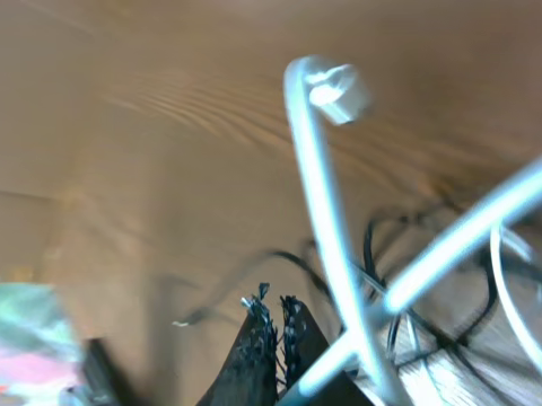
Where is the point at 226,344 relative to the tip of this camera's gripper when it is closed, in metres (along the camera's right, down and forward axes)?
(-0.048, 0.120, 0.305)

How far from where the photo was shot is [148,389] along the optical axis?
493mm

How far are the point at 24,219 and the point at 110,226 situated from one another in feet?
1.010

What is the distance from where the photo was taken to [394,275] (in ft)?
0.919

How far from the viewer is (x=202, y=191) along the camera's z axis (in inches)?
18.69

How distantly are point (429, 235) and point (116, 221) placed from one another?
0.539 meters

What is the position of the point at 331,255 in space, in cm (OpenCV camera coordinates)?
(5.3, 4.6, 32.1)

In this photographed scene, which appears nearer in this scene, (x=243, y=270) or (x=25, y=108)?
(x=243, y=270)

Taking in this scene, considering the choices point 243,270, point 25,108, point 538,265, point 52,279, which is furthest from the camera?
point 52,279

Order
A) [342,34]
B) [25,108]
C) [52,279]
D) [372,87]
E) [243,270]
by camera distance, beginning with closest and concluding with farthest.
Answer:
[372,87] < [342,34] < [243,270] < [25,108] < [52,279]

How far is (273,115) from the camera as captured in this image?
0.404 m

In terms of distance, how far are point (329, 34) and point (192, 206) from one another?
0.872 feet

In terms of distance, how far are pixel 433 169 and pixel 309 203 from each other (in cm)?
11.6

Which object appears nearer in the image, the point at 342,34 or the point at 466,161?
the point at 466,161

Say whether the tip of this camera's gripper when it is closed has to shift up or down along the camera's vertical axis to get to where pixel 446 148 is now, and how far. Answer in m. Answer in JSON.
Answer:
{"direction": "up", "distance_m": 0.075}

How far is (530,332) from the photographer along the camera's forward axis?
0.713 ft

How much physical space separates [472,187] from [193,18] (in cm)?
49.1

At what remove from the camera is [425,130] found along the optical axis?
28.1 centimetres

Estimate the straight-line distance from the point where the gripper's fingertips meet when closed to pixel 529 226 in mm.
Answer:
208

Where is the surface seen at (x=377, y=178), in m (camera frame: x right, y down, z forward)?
(0.088, -0.020, 0.303)

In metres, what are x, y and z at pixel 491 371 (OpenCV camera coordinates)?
(0.138, 0.106, 0.228)

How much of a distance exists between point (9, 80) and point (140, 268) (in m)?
0.496

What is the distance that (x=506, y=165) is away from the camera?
23.9 centimetres

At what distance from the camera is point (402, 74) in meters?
0.302

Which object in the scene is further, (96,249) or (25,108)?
(25,108)

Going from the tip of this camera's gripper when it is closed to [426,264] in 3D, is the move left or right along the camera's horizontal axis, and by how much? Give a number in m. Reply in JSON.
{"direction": "right", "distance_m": 0.113}

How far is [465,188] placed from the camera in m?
0.254
